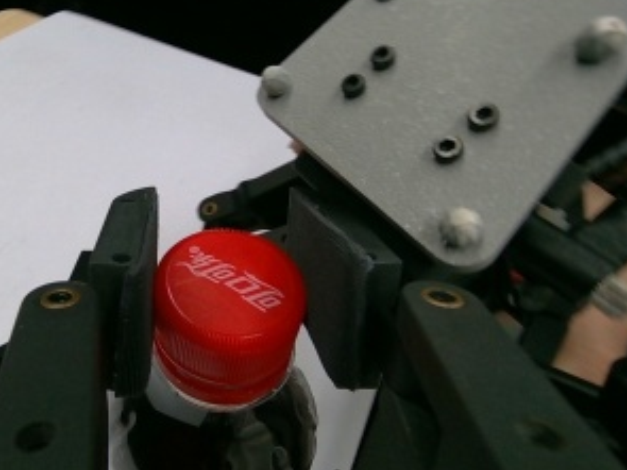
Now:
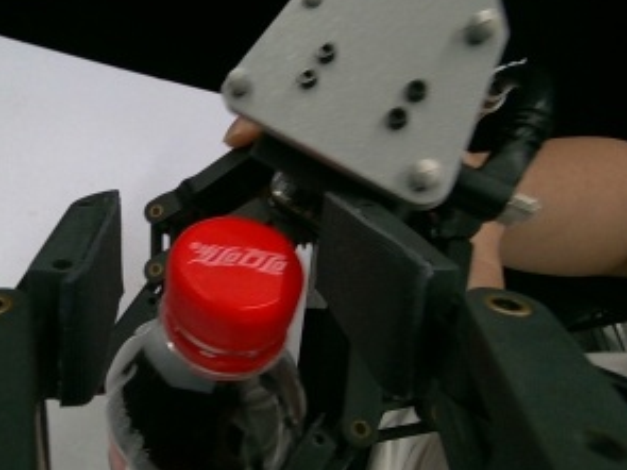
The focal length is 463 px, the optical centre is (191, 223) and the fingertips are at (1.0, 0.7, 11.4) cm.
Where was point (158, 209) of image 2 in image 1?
[211, 207]
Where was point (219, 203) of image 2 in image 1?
[283, 217]
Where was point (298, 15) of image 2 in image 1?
[364, 10]
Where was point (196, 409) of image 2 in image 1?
[188, 442]
